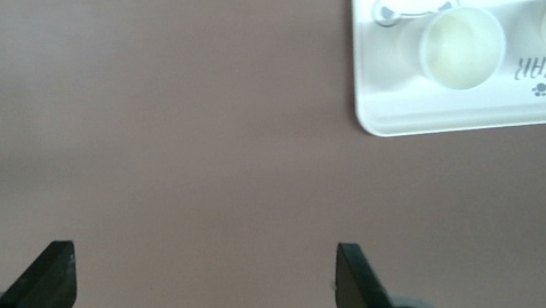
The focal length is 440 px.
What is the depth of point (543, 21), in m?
0.463
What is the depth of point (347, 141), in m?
0.486
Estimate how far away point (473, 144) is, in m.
0.490
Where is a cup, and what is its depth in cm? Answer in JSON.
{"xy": [456, 45], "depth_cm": 43.6}
